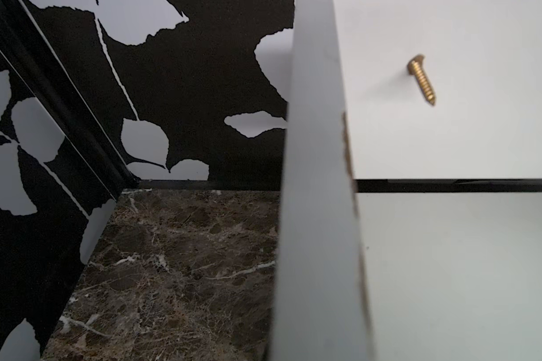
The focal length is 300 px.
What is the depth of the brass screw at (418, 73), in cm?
10.0
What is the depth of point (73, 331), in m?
0.36
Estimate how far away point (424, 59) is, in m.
0.11
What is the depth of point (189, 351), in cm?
34.6
